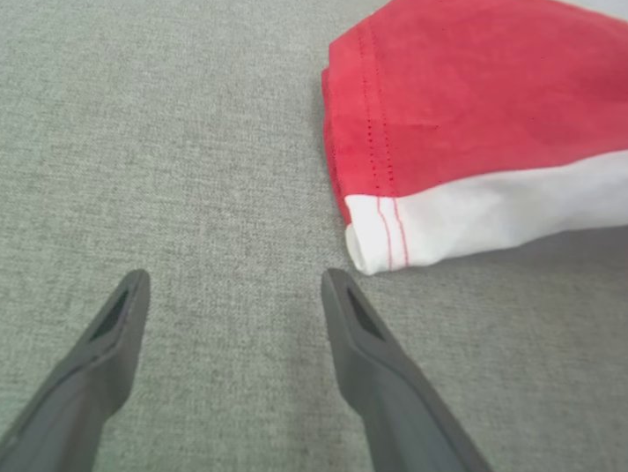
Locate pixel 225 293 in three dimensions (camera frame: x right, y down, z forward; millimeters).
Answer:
(-25, 16, 118)

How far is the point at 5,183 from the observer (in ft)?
0.389

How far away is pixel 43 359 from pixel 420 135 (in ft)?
0.426

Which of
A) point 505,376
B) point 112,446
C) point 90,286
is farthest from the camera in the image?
point 505,376

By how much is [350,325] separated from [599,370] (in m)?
0.099

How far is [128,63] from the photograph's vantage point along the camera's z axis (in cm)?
17.4

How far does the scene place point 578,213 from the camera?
13.4 centimetres

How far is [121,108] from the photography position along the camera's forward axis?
153mm

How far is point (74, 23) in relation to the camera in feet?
0.612

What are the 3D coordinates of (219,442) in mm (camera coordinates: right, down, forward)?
(-22, 49, 96)

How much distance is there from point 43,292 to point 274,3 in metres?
0.224

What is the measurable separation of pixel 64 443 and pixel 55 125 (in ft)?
0.396

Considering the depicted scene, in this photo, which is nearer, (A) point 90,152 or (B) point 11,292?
(B) point 11,292

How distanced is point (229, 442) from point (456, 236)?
88 mm

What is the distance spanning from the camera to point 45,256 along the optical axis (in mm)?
108

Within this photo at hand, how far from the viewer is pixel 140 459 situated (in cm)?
8.8

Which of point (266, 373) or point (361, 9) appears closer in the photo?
point (266, 373)

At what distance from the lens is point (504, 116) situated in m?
0.146

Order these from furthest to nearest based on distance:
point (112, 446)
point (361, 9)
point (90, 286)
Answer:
point (361, 9), point (90, 286), point (112, 446)

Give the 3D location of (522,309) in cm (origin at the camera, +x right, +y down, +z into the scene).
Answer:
(6.5, 2.4, 14.7)

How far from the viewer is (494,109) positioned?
147 millimetres

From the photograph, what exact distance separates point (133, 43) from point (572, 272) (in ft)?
0.650

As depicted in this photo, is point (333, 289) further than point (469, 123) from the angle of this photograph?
No
